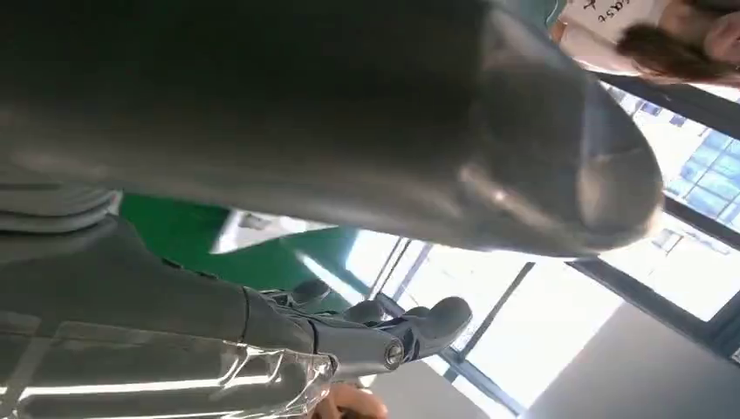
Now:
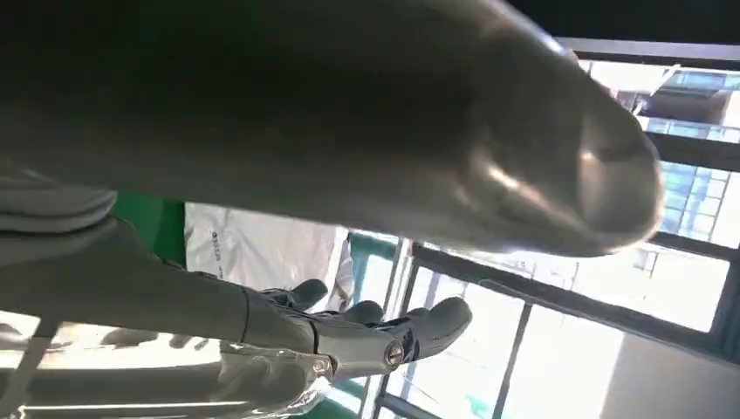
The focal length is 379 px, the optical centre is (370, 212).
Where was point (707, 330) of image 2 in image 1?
[707, 319]
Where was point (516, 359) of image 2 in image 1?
[509, 292]
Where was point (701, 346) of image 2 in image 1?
[691, 331]
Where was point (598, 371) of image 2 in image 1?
[582, 324]
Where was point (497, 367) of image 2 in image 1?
[489, 295]
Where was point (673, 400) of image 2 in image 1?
[641, 366]
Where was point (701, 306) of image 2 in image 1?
[710, 296]
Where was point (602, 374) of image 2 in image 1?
[585, 327]
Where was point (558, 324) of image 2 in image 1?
[561, 273]
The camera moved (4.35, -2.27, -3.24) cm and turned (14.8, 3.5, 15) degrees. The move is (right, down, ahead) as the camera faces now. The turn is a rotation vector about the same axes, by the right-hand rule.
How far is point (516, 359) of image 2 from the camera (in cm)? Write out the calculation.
Same point in image 1: (509, 292)
Lens distortion: small
Without the rotation = (509, 292) rotated by (-14.8, -3.5, -15) degrees = (523, 358)
Disparity in x = 523 − 516 = 7 px, too small to triangulate
Estimated depth ≈ 286.5 cm
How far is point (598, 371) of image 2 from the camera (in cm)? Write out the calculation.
Same point in image 1: (582, 324)
Lens distortion: small
Without the rotation = (582, 324) rotated by (-14.8, -3.5, -15) degrees = (607, 371)
Disparity in x = 607 − 598 = 9 px, too small to triangulate
Estimated depth ≈ 258.7 cm
